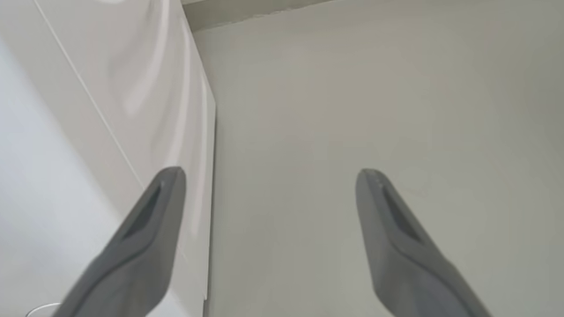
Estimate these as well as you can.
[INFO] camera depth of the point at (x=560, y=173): 586 mm
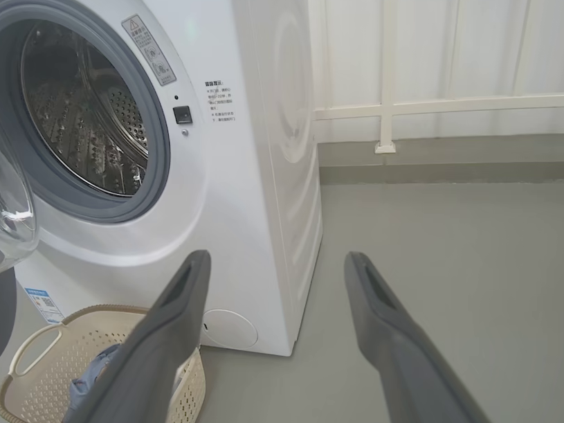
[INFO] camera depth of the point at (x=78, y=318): 615 mm
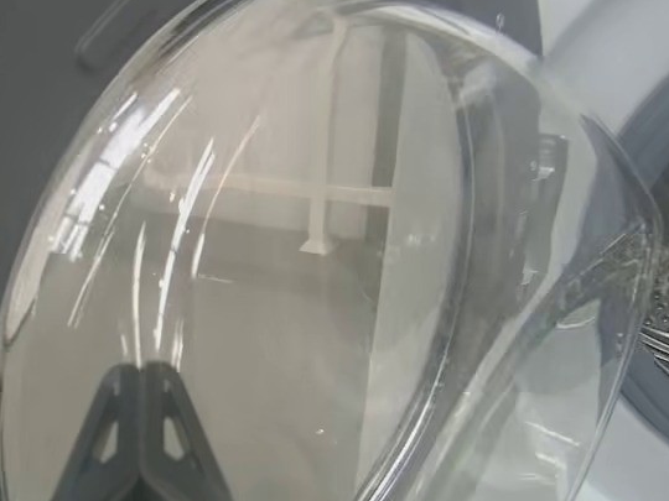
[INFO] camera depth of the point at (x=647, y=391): 501 mm
